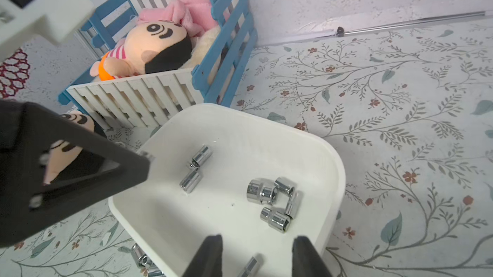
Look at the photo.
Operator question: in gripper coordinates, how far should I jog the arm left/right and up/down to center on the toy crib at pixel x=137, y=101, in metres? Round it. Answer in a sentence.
The alignment correction needed for the toy crib at pixel x=137, y=101 in the gripper's own frame is 0.21 m left and 0.07 m down.
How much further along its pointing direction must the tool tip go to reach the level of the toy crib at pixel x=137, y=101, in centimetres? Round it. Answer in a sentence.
The toy crib at pixel x=137, y=101 lies ahead of the gripper tips, along the gripper axis, by 32 cm.
